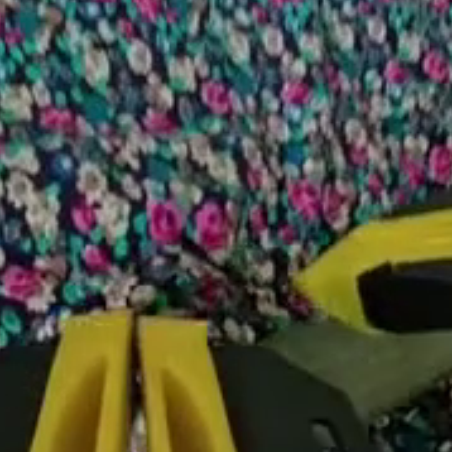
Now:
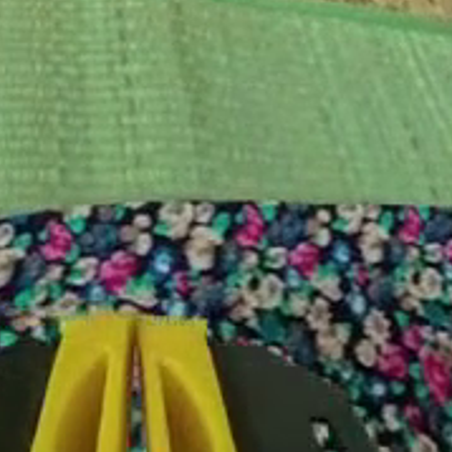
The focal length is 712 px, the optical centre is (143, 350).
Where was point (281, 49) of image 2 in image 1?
out of view
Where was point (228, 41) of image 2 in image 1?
out of view
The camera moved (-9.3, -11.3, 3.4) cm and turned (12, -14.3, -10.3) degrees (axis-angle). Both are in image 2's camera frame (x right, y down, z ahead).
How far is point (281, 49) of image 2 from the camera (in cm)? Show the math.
In image 1: out of view, so can't triangulate
Estimated depth ≈ 33.9 cm
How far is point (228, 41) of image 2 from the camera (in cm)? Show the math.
In image 1: out of view, so can't triangulate
Estimated depth ≈ 33.1 cm
